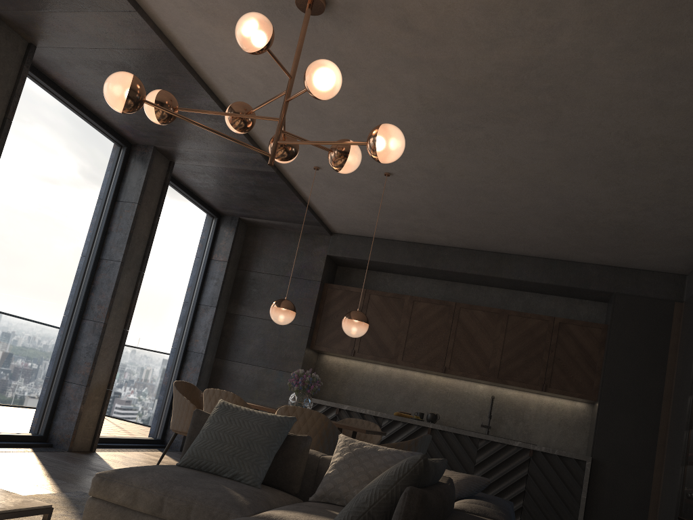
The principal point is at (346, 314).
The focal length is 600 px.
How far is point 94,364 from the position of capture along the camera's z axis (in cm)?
555

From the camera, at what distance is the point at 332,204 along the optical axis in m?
6.59

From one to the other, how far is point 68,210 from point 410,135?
10.2 ft

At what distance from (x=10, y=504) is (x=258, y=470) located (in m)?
1.37

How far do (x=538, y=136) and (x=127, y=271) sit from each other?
3936 mm

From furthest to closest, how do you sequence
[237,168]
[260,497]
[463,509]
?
1. [237,168]
2. [260,497]
3. [463,509]

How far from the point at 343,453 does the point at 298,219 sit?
4357mm

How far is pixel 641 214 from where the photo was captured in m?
5.17

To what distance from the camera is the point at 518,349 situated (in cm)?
685

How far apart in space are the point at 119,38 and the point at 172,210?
285cm

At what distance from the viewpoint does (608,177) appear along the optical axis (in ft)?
15.3

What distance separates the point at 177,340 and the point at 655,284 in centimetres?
551

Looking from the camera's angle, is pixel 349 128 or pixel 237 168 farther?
pixel 237 168

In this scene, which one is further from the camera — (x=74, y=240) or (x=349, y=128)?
(x=74, y=240)

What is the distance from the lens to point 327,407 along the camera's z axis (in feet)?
23.2

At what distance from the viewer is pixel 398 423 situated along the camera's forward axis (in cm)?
682

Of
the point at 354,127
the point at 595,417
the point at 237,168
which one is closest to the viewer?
the point at 354,127

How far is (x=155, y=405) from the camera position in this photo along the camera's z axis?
7.09m

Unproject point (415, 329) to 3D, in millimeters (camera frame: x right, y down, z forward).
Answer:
(830, 176, 7223)

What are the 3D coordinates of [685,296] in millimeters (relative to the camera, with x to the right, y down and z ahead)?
(3610, -198, 6369)

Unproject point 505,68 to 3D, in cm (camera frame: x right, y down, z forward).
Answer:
(95, -148, 359)

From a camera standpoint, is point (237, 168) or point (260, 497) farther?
point (237, 168)

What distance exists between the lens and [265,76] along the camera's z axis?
426 cm
